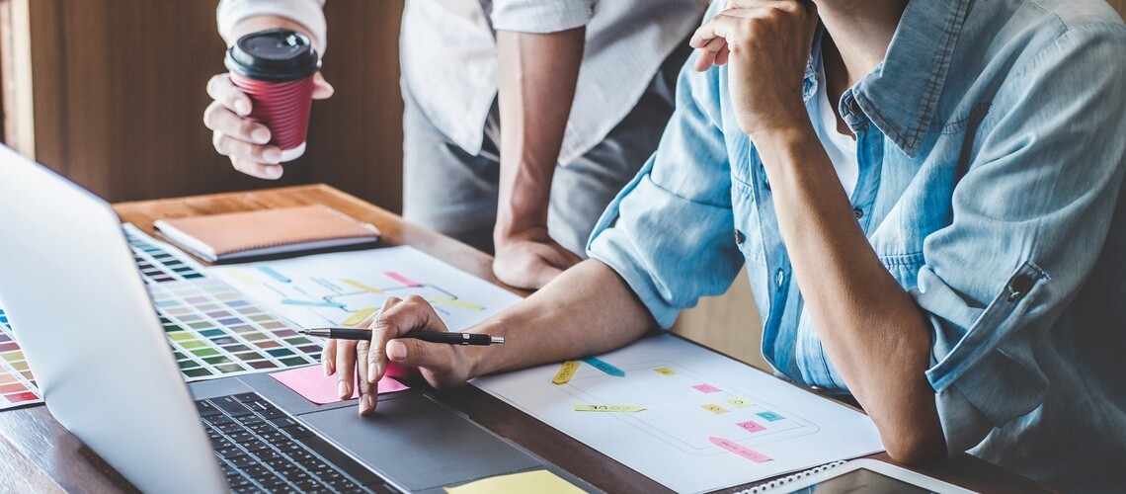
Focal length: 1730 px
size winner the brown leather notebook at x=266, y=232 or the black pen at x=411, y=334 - The brown leather notebook
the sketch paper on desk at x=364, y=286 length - 26 cm
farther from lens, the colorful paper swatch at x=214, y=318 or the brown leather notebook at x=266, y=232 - The brown leather notebook
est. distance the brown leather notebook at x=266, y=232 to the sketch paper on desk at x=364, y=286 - 15 cm
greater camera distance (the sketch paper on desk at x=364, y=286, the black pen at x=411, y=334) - The sketch paper on desk
